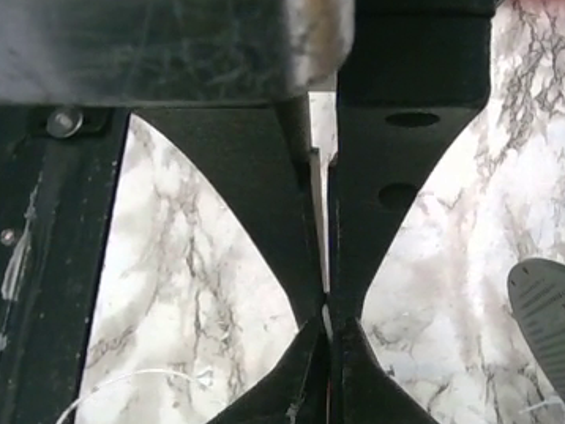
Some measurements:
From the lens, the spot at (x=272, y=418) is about 8.6 cm away.
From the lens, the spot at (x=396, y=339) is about 38.5 cm away.
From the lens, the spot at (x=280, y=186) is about 11.5 cm away.
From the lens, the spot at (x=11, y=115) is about 54.5 cm away.
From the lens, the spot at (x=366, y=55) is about 8.3 cm away.
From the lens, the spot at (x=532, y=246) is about 38.5 cm away.
